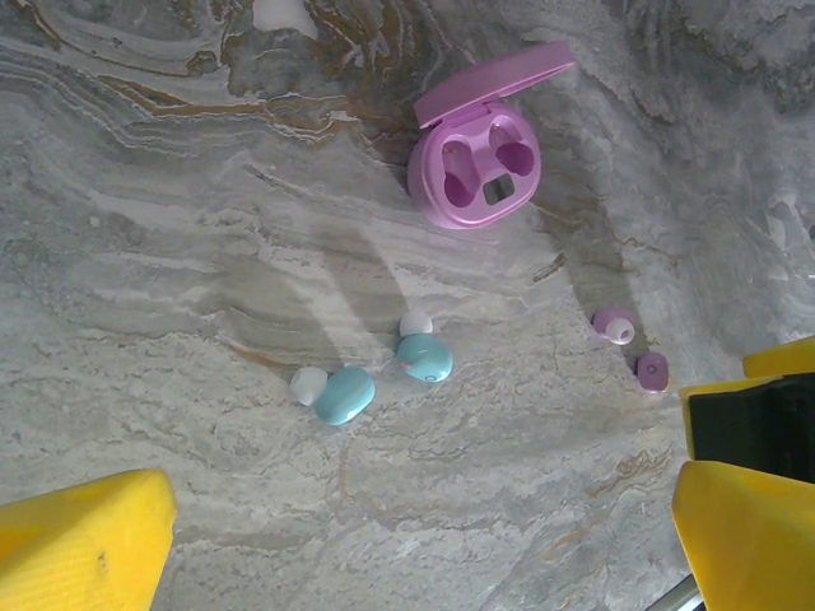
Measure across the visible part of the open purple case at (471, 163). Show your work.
Actual span ≈ 5.8 cm
Edge pixels: (453, 229), (501, 57)
Span in pixels = √((501 - 453)² + (229 - 57)²) = 179 px
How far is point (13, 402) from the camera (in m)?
0.126
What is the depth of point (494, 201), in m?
0.188
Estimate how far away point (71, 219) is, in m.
0.132
